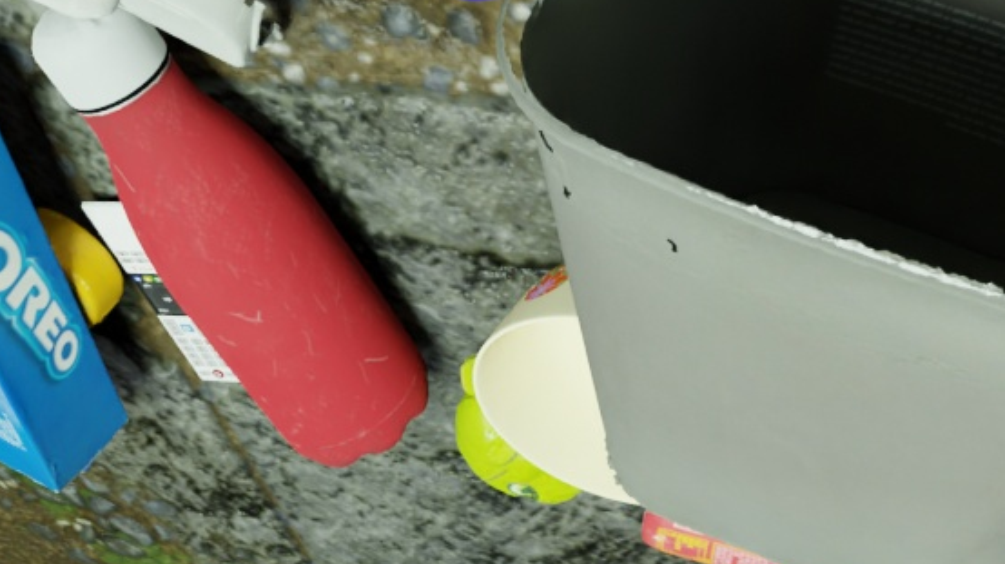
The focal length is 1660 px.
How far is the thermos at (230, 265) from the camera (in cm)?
69.6
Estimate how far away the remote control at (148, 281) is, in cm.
79.9
